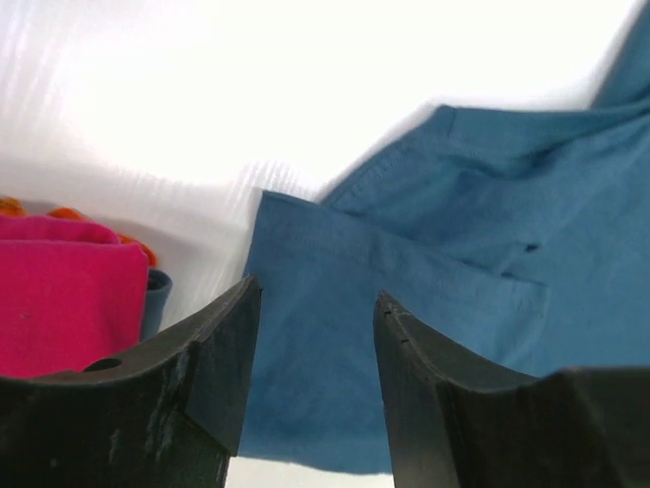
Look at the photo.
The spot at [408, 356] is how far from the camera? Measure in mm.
91
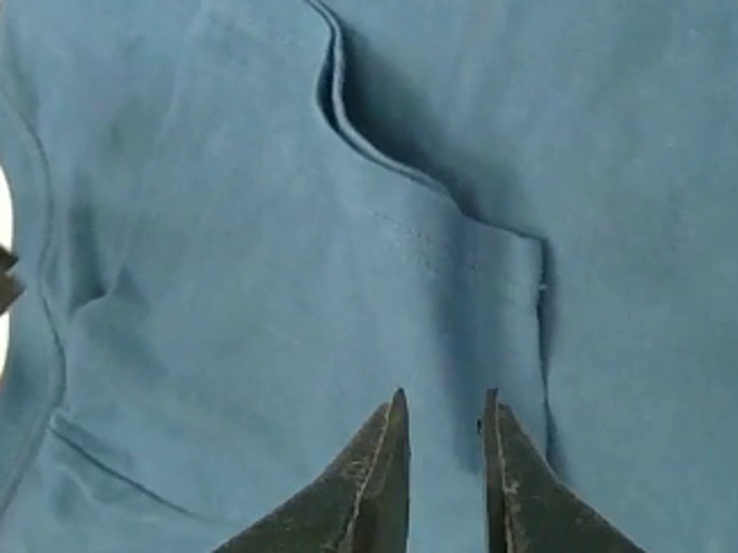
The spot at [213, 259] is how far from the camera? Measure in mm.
302
